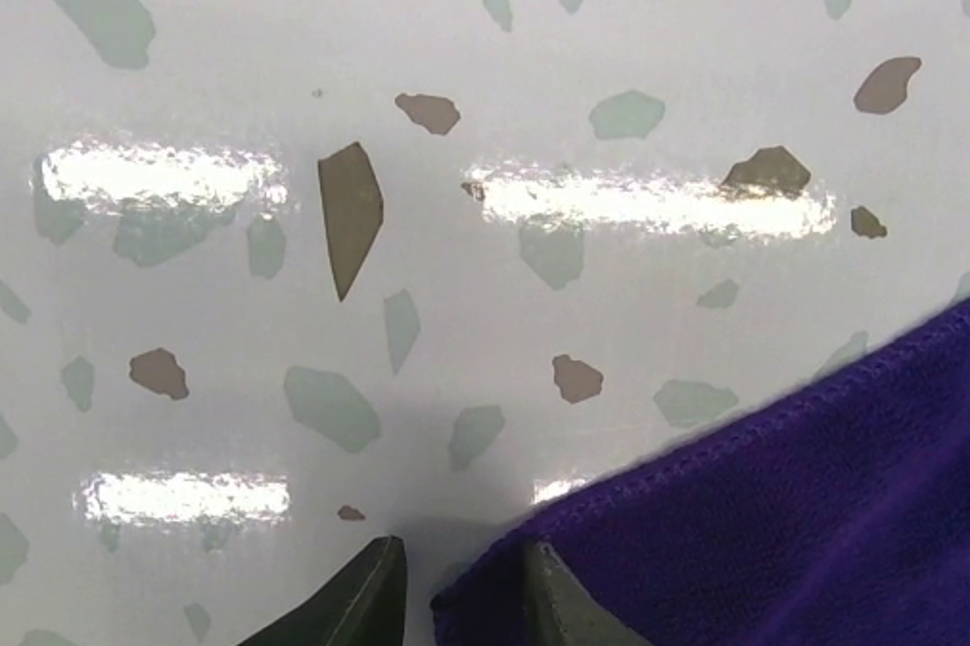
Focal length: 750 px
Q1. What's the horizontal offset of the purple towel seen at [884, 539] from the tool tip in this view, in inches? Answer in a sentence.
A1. Measured left/right from the fingertips, the purple towel seen at [884, 539] sits 3.6 inches right.

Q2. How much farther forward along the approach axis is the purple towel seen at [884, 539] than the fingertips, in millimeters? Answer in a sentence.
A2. Along the gripper's pointing direction, the purple towel seen at [884, 539] lies ahead of the fingertips by 10 millimeters.

